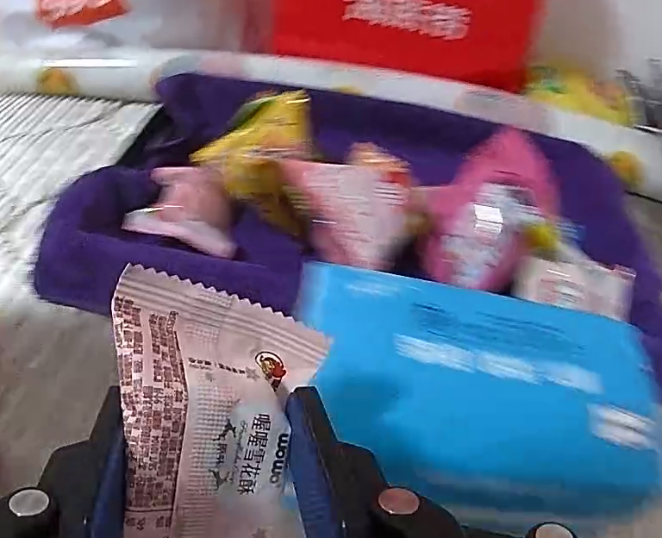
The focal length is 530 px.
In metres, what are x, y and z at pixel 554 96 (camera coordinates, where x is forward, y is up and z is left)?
(0.436, 0.151, -0.209)

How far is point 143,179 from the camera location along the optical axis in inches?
11.01

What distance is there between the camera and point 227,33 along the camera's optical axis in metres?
0.431

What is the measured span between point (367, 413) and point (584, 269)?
18.5 centimetres

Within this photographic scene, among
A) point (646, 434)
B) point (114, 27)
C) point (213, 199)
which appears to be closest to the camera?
point (646, 434)

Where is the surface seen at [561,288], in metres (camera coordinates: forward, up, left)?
(0.270, -0.010, -0.126)

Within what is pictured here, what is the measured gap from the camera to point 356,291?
20.1cm

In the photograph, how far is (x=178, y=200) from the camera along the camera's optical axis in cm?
27.2

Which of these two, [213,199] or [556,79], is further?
[556,79]

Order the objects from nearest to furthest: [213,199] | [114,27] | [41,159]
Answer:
[213,199], [41,159], [114,27]

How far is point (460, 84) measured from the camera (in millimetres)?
401

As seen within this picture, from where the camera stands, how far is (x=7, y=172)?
32.6 cm

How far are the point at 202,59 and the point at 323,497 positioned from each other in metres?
0.373

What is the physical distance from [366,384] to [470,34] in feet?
1.116

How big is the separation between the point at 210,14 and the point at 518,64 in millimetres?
265

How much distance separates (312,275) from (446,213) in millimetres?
107

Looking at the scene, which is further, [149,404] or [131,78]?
[131,78]

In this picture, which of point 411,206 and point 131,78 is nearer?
point 411,206

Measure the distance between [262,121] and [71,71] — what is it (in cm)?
21.6

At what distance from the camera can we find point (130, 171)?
0.275 metres

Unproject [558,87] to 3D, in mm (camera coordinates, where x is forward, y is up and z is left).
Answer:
(447, 164, -221)

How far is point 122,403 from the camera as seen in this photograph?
101mm

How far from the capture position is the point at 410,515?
80 mm
